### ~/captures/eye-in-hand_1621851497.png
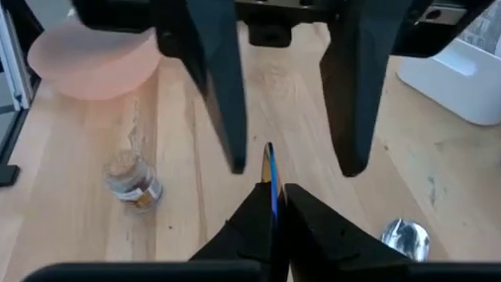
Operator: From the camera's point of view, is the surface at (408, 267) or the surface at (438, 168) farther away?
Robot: surface at (438, 168)
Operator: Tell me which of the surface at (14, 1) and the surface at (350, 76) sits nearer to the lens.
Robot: surface at (350, 76)
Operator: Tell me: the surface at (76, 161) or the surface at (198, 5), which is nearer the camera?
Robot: surface at (198, 5)
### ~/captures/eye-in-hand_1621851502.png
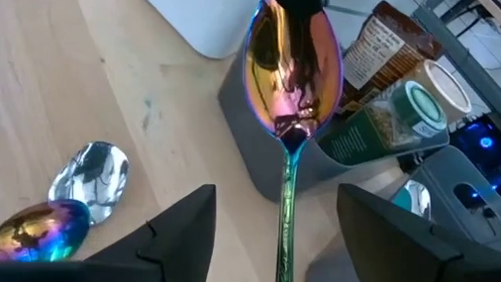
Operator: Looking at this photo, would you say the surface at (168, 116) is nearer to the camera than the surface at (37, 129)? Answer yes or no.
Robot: No.
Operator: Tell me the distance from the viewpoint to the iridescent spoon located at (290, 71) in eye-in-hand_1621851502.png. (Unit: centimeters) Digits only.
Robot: 10.8
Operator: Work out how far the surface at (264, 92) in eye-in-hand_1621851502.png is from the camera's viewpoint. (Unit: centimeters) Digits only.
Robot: 11.2
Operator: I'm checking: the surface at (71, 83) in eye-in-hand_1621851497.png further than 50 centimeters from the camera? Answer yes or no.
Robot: No.
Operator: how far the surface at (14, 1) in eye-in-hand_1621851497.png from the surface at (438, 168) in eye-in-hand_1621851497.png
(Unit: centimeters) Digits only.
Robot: 56.7
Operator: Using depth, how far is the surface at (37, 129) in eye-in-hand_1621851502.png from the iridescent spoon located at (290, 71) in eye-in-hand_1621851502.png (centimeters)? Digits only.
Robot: 17.2
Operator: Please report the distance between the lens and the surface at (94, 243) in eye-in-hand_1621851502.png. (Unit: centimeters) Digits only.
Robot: 18.0
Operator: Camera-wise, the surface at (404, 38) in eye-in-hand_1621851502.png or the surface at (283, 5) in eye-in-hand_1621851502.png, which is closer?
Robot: surface at (283, 5) in eye-in-hand_1621851502.png
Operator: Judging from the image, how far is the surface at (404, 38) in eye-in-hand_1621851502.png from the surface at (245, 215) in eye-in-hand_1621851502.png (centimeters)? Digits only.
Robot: 22.1
